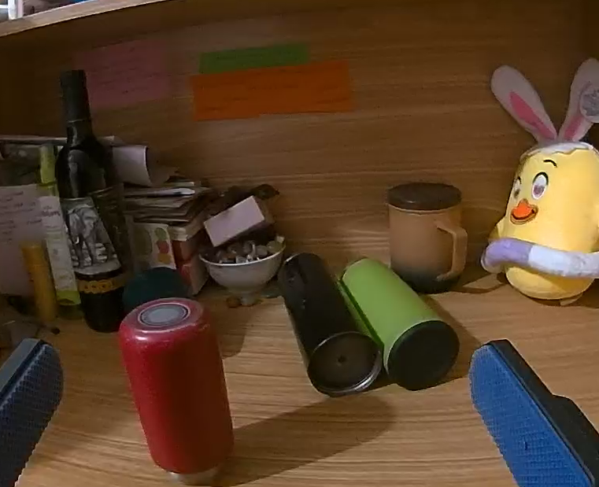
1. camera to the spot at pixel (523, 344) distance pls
440 mm
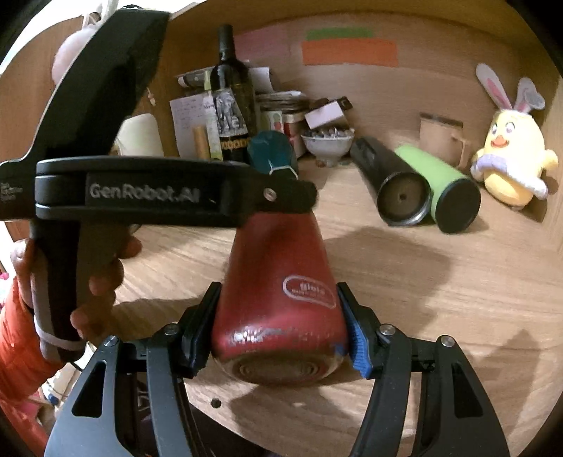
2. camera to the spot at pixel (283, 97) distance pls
340 mm
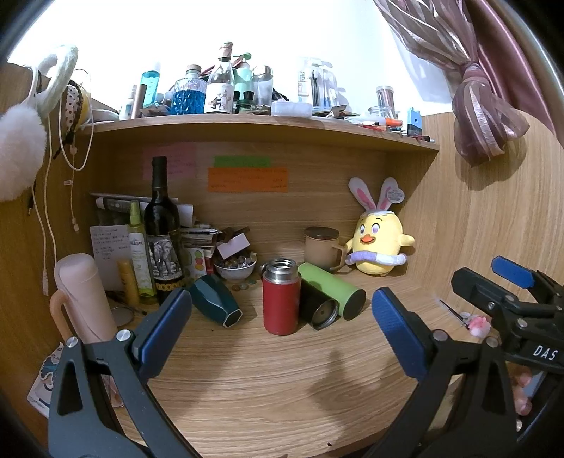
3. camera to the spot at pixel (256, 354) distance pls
293 mm
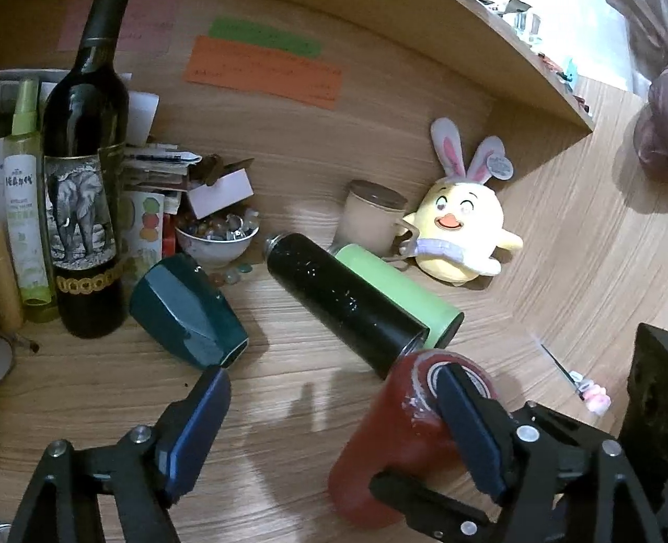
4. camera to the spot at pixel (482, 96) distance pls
497 mm
